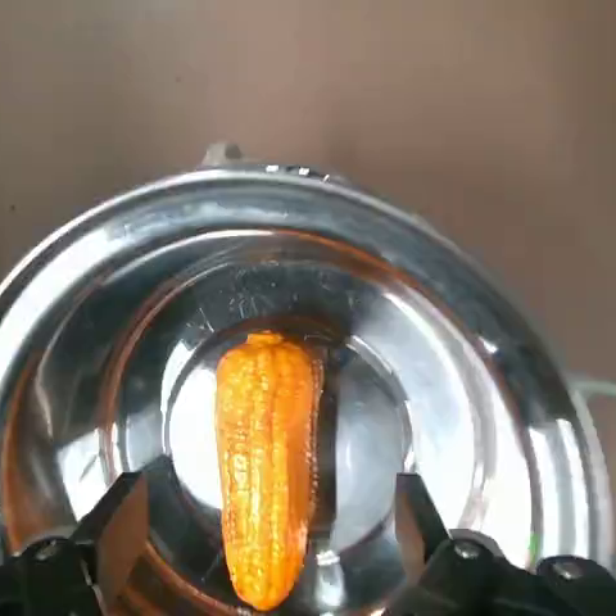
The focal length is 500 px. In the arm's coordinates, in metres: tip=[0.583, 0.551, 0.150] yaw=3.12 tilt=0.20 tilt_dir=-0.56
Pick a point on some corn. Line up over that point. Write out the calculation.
Corn: pixel (267, 438)
Going straight down, the gripper lands at: (305, 434)
Offset right in the picture ≈ -0.014 m
Offset up in the picture ≈ 0.000 m
Picture right, in the arm's axes = (cos(yaw), sin(yaw)) = (cos(3.12), sin(3.12)) = (-1.000, 0.022)
Picture up, in the arm's axes = (-sin(yaw), cos(yaw)) = (-0.022, -1.000)
Move = offset right · picture right + offset up · picture up = -0.014 · (-1.000, 0.022) + 0.000 · (-0.022, -1.000) = (0.014, 0.000) m
Goal = tip + move = (0.583, 0.551) + (0.014, 0.000) = (0.597, 0.551) m
Distance to move = √(0.014² + 0.000²) = 0.014 m
Already lined up (within 0.02 m)? 0.014 < 0.02, so yes
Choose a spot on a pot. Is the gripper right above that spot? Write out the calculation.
Pot: pixel (57, 334)
Going straight down, the gripper lands at: (305, 434)
Offset right in the picture ≈ -0.097 m
Offset up in the picture ≈ 0.045 m
Picture right, in the arm's axes = (cos(yaw), sin(yaw)) = (cos(3.12), sin(3.12)) = (-1.000, 0.022)
Picture up, in the arm's axes = (-sin(yaw), cos(yaw)) = (-0.022, -1.000)
Move = offset right · picture right + offset up · picture up = -0.097 · (-1.000, 0.022) + 0.045 · (-0.022, -1.000) = (0.096, -0.047) m
Goal = tip + move = (0.583, 0.551) + (0.096, -0.047) = (0.679, 0.504) m
Distance to move = √(0.096² + (-0.047)²) = 0.107 m
Lined up (within 0.02 m)? 0.107 ≥ 0.02, so no
